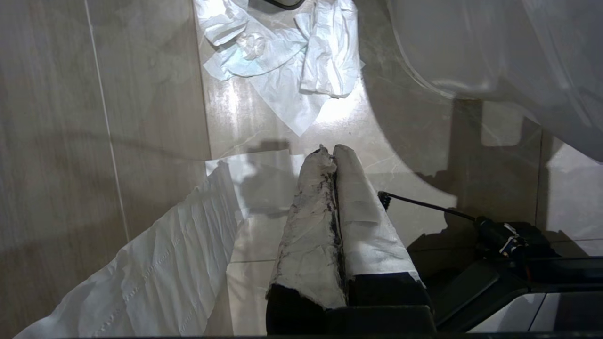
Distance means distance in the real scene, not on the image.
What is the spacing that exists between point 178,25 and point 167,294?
15.69 inches

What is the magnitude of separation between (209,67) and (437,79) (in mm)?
380

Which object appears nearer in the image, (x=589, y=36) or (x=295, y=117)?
(x=589, y=36)

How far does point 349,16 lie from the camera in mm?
494

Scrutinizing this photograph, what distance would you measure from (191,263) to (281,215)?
35.1 cm

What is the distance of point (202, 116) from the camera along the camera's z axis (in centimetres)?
52.4

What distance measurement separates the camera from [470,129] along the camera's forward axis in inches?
21.50

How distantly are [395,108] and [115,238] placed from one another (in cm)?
45.8

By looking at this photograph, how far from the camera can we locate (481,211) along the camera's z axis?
57.4 centimetres

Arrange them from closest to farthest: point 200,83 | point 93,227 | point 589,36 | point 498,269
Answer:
point 589,36 → point 93,227 → point 498,269 → point 200,83

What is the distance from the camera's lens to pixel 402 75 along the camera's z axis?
53.1cm

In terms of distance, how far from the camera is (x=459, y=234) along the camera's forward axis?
57.9cm

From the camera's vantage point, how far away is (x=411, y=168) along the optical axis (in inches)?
21.95

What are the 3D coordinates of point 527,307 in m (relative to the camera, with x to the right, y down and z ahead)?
(0.243, 0.145, 0.330)

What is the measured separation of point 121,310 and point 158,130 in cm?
26.9

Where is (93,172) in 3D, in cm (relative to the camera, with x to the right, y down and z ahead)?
(-17.2, 0.0, 25.3)

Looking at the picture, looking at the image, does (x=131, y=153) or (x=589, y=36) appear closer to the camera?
(x=589, y=36)

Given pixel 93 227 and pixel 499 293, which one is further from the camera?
pixel 499 293

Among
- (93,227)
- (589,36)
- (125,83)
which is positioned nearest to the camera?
(589,36)

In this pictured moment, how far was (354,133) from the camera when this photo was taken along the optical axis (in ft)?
1.797

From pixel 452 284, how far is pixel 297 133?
331 millimetres

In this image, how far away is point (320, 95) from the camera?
1.752 feet

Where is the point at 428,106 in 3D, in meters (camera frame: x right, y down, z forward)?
(0.222, -0.117, 0.540)
